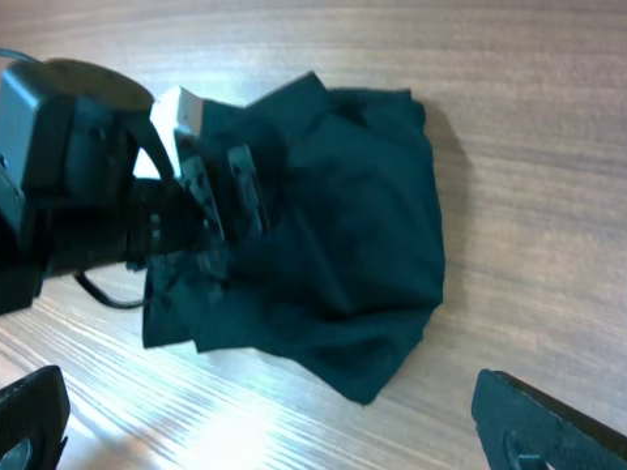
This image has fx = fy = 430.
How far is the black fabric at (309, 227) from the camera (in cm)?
39.7
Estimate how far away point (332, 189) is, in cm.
36.9
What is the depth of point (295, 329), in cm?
38.3
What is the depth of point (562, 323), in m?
0.34
